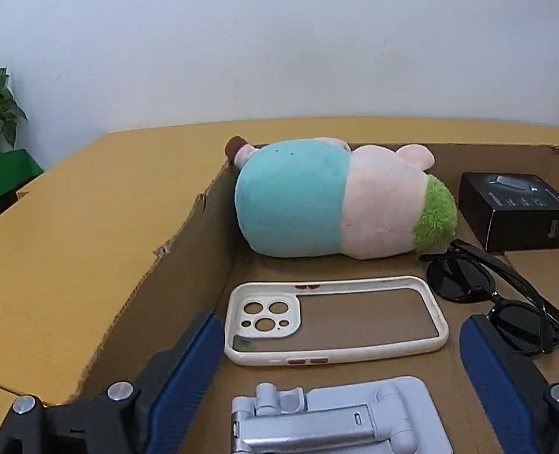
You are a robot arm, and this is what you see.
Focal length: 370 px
Operator: Is it the spot at [433, 239] or the spot at [123, 158] that's farther from the camera? Answer in a sentence.
Robot: The spot at [123, 158] is further.
Operator: Determine the distance from the spot at [433, 239] to the spot at [442, 105]. No need to be exact. Tell me briefly.
Robot: ~673 mm
Operator: Is the separation between the spot at [442, 105] and the camera under 400 mm?
Robot: no
Operator: What distance separates the spot at [544, 78] from the camera? No need to be exact. Tell me briefly.
Robot: Close to 721 mm.
Operator: What's the camera depth reading for the spot at [509, 117]? No need to be exact. Tell me briefly.
Robot: Around 792 mm.
